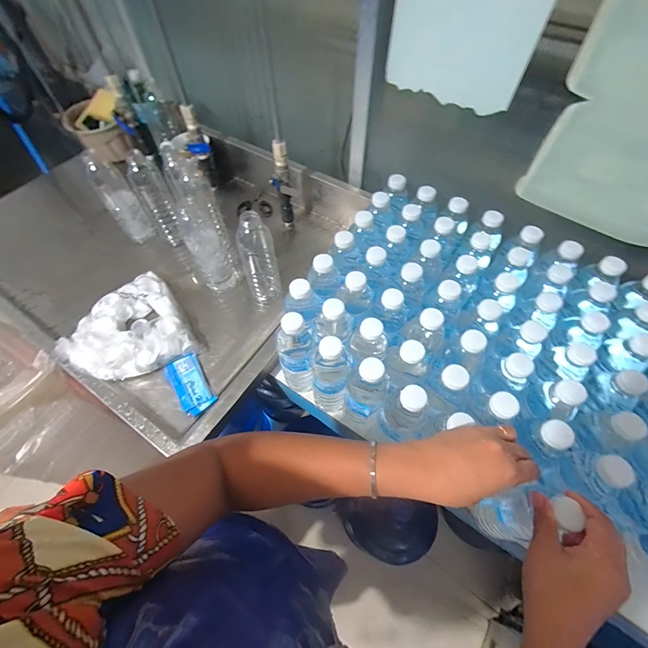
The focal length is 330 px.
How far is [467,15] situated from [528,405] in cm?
53.6

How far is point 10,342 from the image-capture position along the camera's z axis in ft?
3.002

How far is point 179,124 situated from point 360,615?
1.565 meters

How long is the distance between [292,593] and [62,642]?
211 millimetres

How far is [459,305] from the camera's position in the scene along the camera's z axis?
516 millimetres

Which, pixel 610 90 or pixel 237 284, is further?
pixel 237 284

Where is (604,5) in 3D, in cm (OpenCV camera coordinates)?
(31.4, -35.6, 36.6)

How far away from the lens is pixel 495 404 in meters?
0.393

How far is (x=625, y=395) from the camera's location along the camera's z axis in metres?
0.419

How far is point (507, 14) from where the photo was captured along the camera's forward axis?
1.381 ft

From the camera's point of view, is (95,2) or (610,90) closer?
(610,90)

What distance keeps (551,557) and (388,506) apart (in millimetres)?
603

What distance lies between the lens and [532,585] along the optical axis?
30.6cm

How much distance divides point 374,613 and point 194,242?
125.6 cm

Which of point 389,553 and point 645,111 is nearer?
point 645,111

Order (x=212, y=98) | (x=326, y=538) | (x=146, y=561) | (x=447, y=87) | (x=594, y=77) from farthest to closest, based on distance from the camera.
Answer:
(x=326, y=538) → (x=212, y=98) → (x=447, y=87) → (x=594, y=77) → (x=146, y=561)

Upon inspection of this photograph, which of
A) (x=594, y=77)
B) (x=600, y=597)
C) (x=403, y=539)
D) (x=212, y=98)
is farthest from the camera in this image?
(x=403, y=539)

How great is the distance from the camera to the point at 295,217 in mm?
782

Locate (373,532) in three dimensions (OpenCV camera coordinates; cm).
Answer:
(13.3, 56.3, 88.3)

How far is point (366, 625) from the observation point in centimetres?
105.2

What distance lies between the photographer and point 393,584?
1.092 meters

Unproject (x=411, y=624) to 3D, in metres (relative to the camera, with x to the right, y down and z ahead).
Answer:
(0.274, 0.935, 1.020)

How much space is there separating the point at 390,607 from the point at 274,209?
4.173ft
